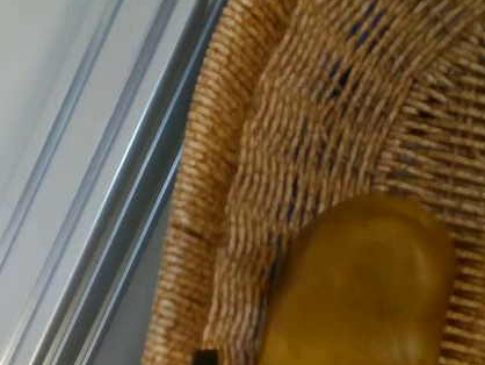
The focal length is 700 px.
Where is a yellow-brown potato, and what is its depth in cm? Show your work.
Position in the image: (357, 341)
Edge pixels: (265, 324), (439, 353)
Span in pixels = √((439 − 265)² + (353 − 324)²) = 176 px
Actual span ≈ 5.3 cm
Depth = focal length × actual span / span in pixels = 700 × 5.3 / 176 = 21.1 cm
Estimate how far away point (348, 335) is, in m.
0.212
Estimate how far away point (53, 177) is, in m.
0.350
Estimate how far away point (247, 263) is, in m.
0.242
